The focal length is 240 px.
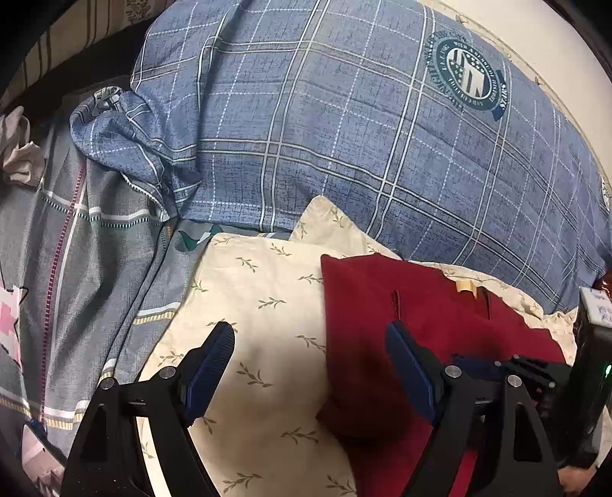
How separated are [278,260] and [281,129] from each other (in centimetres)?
15.6

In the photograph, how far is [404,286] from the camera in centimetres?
22.9

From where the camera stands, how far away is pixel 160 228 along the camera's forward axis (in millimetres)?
243

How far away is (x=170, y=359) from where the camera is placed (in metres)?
0.142

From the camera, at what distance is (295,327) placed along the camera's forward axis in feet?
0.619

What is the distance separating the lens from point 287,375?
0.151m

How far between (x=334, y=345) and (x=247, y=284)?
0.323 ft

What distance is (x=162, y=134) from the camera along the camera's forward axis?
0.743 feet

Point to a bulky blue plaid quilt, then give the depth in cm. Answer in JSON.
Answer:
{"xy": [344, 134], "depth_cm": 25.0}

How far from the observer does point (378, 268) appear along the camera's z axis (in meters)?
0.235

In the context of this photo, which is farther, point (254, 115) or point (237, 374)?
point (254, 115)

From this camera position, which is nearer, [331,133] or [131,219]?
[131,219]

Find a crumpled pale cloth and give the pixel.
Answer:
(19, 153)

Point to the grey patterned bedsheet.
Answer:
[96,268]

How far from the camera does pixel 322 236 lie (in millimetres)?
265

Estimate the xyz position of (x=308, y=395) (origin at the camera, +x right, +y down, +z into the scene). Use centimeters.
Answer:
(0.0, 9.3, 14.6)

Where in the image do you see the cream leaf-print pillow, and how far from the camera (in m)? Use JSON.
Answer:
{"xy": [260, 306], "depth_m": 0.198}

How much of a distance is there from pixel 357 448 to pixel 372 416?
0.028 metres

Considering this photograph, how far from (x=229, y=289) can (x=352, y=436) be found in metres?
0.158

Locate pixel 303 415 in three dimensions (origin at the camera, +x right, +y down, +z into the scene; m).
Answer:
(-0.003, 0.104, 0.135)

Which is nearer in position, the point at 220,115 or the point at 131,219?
the point at 131,219
